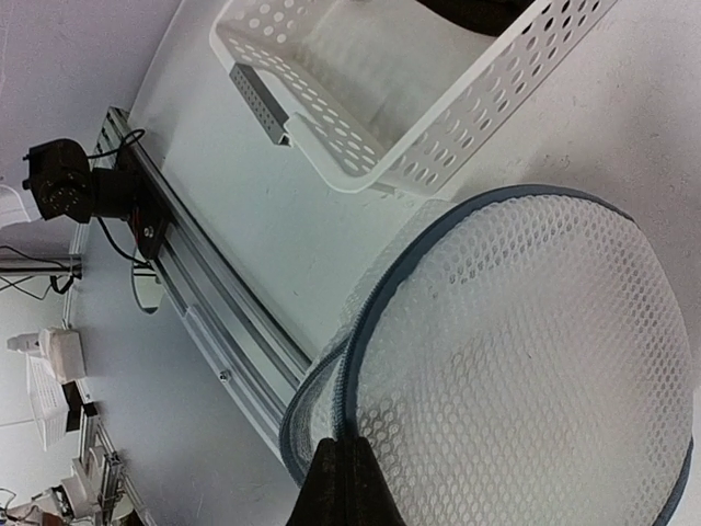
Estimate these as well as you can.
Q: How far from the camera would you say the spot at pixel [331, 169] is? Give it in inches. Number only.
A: 6.7
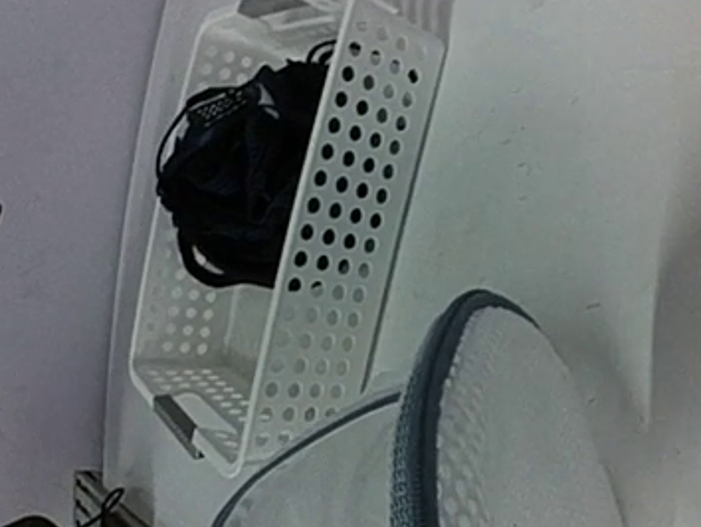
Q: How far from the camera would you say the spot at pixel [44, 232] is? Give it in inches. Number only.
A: 31.1
